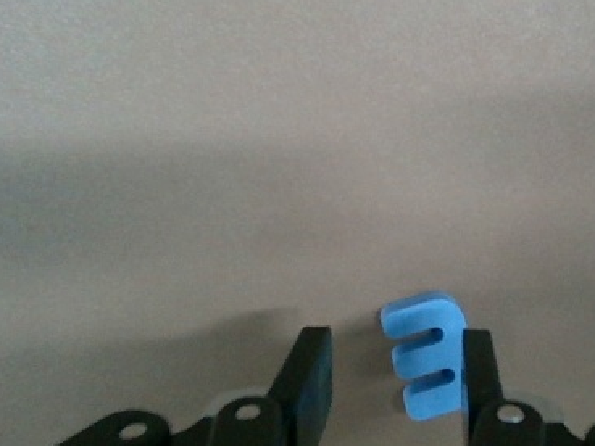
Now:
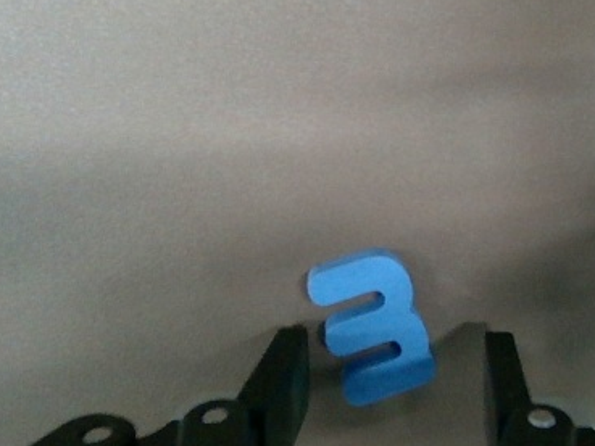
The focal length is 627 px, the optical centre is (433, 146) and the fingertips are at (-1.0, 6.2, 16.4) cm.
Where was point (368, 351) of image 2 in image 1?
[428, 376]
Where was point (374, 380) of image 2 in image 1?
[432, 400]
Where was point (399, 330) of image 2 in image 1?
[453, 360]
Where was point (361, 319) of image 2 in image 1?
[423, 350]
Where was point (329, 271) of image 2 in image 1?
[399, 311]
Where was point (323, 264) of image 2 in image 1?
[393, 304]
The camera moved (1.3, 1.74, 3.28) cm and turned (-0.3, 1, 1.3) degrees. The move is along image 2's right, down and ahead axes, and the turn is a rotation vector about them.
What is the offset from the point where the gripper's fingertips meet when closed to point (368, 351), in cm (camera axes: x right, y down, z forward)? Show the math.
In image 1: (428, 376)
Lens distortion: small
Without the rotation = (428, 376) rotated by (0.3, -1, -1.3) degrees = (422, 373)
Shift in x = 422 - 368 = 54 px
Pixels from centre = 422 - 433 = -11 px
Depth = (focal length * move right - pixels from centre * move ahead) / shift = (627 * 1.3 - (-11) * 3.28) / 54 = (815.1 - (-36.08)) / 54 = 851.18 / 54 = 15.8 cm
Right of the camera = (x - centre x) * depth / focal length = (368 - 433) * 15.8 / 627 = -1.6 cm
Down from the camera = (y - centre y) * depth / focal length = (351 - 146) * 15.8 / 627 = 5.2 cm
From the fingertips = (right, down, depth) - fingertips = (-1.6, 5.2, 15.8) - (-1.0, 6.2, 16.4) = (-0.6, -1.0, -0.6) cm
If I closed now, would that point be between the fingertips? maybe
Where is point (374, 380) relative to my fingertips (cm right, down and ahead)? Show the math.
In image 1: (432, 400)
Lens distortion: small
Without the rotation = (432, 400) rotated by (0.3, -1, -1.3) degrees = (427, 396)
Shift in x = 427 - 374 = 53 px
Pixels from centre = 427 - 433 = -6 px
Depth = (focal length * move right - pixels from centre * move ahead) / shift = (627 * 1.3 - (-6) * 3.28) / 53 = (815.1 - (-19.68)) / 53 = 834.78 / 53 = 15.8 cm
Right of the camera = (x - centre x) * depth / focal length = (374 - 433) * 15.8 / 627 = -1.5 cm
Down from the camera = (y - centre y) * depth / focal length = (380 - 146) * 15.8 / 627 = 5.9 cm
From the fingertips = (right, down, depth) - fingertips = (-1.5, 5.9, 15.8) - (-1.0, 6.2, 16.4) = (-0.5, -0.3, -0.6) cm
If I closed now, would that point be between the fingertips? yes
